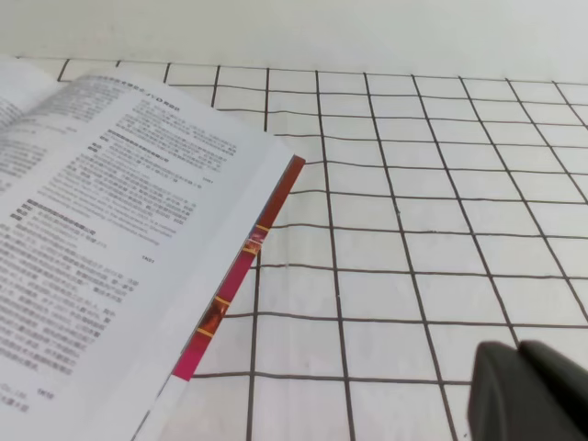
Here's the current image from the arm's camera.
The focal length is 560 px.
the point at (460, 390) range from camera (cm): 30.8
